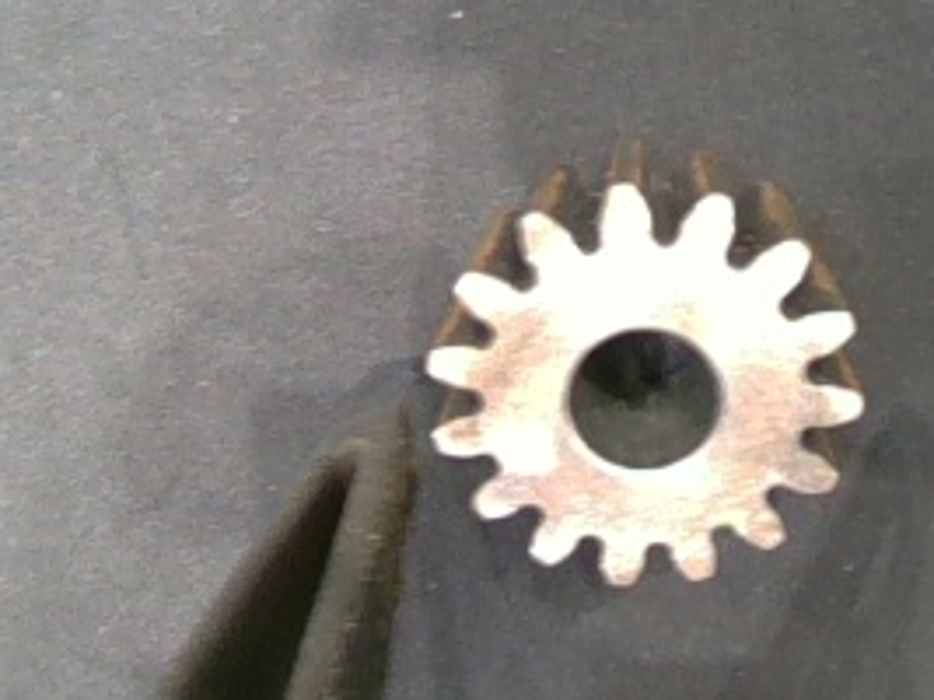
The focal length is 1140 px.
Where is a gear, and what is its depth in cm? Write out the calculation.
Position in the image: (645, 288)
Opposite edges: (635, 186), (653, 542)
Size in pixels = √((653 - 635)² + (542 - 186)²) = 356 px
Actual size ≈ 3.6 cm
Depth = focal length · actual size / size in pixels = 1140 · 3.6 / 356 = 11.5 cm
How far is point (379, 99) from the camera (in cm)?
12.4
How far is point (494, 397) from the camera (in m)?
0.111
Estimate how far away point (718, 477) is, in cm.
11.4
